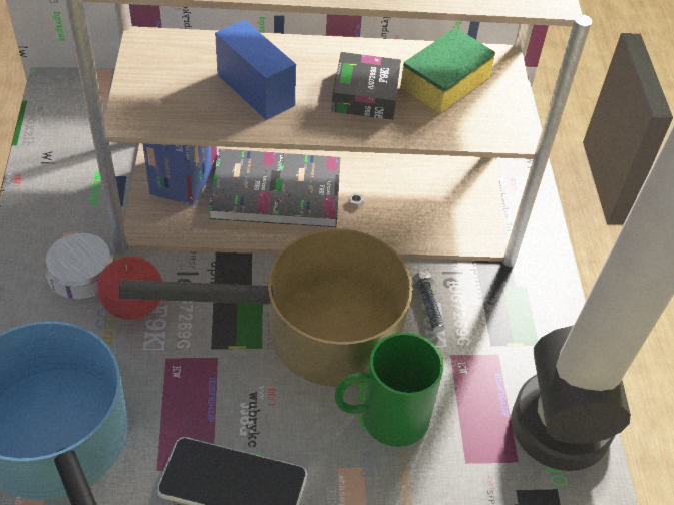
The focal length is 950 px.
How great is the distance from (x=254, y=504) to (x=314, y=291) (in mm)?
300

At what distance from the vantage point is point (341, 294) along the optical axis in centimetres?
122.5

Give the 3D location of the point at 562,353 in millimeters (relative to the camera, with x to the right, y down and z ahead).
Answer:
(240, 107, 1010)

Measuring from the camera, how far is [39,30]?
1421 mm

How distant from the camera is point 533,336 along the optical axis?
3.949 ft

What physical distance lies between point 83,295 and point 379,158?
458mm

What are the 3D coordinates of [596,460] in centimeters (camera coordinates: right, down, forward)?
(29.6, 23.8, 108.1)

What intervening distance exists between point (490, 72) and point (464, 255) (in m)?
0.243

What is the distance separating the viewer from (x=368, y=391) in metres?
1.057

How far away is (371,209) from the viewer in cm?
131.3

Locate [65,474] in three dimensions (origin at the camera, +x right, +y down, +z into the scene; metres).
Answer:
(-0.267, 0.219, 0.950)

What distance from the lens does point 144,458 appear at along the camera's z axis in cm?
107.1

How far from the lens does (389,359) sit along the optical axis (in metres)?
1.090

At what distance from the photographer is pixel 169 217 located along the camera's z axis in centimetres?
128.5

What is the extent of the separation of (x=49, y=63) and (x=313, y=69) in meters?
0.494

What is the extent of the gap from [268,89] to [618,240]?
1.461ft

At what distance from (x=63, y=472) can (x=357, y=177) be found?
23.38 inches

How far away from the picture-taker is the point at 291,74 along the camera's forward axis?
110.9 cm
